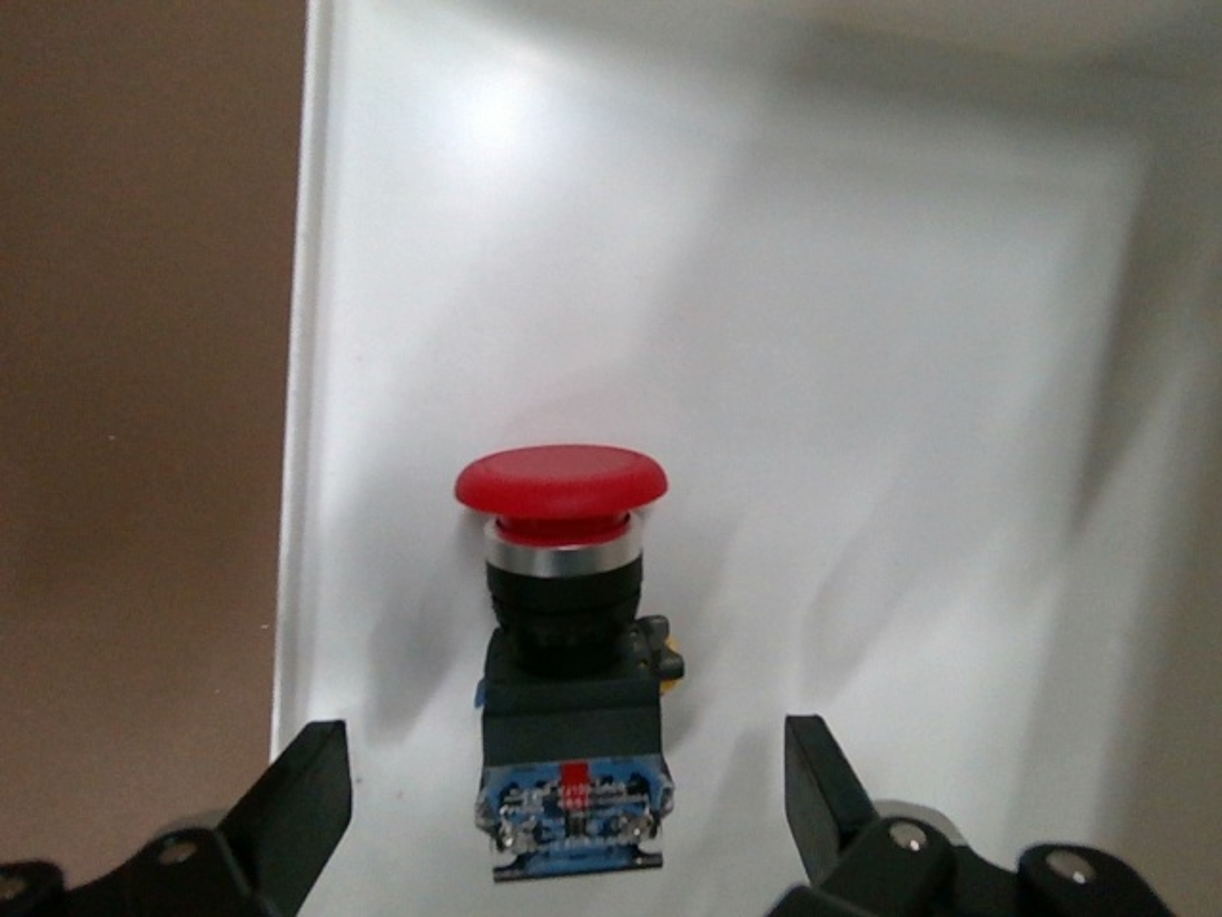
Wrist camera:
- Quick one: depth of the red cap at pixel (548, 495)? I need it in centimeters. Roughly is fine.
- 19 cm
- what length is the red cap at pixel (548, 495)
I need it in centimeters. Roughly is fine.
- 6 cm
